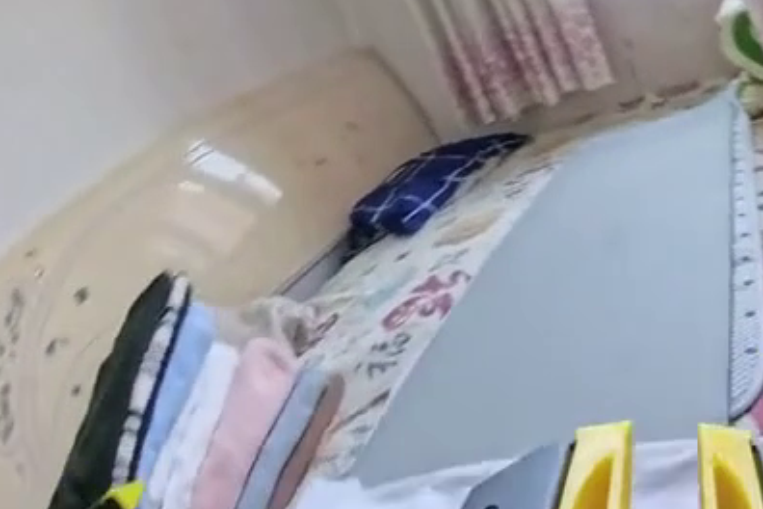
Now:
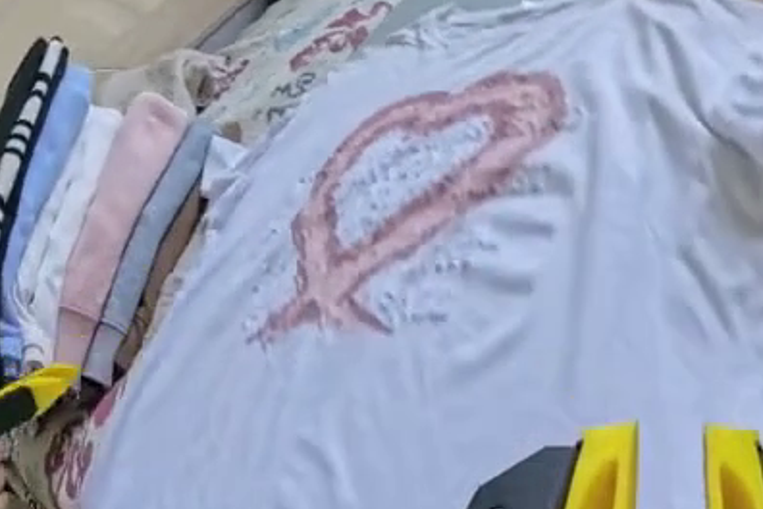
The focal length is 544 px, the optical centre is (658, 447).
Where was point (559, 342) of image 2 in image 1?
out of view
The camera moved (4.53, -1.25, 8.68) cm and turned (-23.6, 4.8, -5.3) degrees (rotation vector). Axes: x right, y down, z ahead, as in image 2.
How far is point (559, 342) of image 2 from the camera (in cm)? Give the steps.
In image 1: out of view, so can't triangulate
Estimated depth ≈ 35.0 cm
